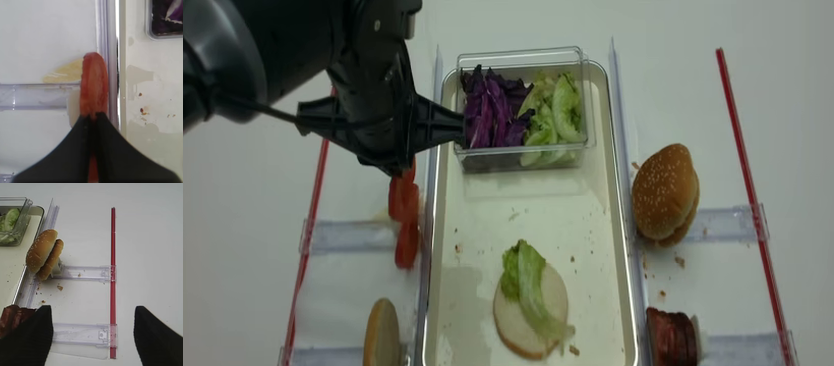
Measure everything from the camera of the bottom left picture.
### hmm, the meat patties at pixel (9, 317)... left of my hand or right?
left

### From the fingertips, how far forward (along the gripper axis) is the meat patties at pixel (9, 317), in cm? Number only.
14.9

